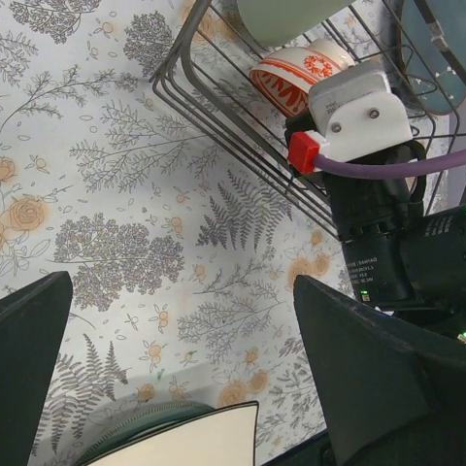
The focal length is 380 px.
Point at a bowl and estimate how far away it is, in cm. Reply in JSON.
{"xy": [285, 75], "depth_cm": 32.1}
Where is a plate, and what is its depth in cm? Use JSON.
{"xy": [454, 15], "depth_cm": 57.8}
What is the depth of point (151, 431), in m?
0.330
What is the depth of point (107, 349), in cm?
36.1
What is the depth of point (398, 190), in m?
0.252
